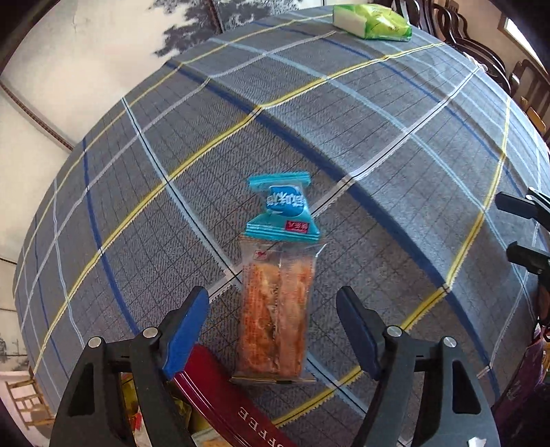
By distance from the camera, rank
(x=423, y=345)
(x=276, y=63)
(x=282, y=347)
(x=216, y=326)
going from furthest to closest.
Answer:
(x=276, y=63) > (x=216, y=326) > (x=282, y=347) > (x=423, y=345)

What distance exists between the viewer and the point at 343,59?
7.87 inches

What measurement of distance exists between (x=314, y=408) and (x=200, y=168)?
21.3 centimetres

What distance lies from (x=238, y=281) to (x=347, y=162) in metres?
0.12

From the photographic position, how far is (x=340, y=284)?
13.3 cm

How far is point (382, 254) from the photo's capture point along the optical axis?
0.13 m

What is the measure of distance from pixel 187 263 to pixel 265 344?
83 mm

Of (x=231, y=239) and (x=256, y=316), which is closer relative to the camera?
(x=256, y=316)

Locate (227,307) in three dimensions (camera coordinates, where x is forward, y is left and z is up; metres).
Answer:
(0.138, 0.032, -0.051)

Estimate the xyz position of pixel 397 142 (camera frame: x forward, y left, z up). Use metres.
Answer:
(0.156, -0.113, 0.083)

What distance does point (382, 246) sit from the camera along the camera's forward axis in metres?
0.14

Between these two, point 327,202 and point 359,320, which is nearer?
point 359,320

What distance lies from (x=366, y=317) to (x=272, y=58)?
0.31m

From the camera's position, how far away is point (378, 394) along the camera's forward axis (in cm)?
4.4

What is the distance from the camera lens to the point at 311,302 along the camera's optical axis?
0.13 m

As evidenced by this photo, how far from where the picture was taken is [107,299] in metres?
0.15

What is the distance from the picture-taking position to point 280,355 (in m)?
0.11

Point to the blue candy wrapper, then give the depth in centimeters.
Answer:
(284, 210), 12.3 centimeters
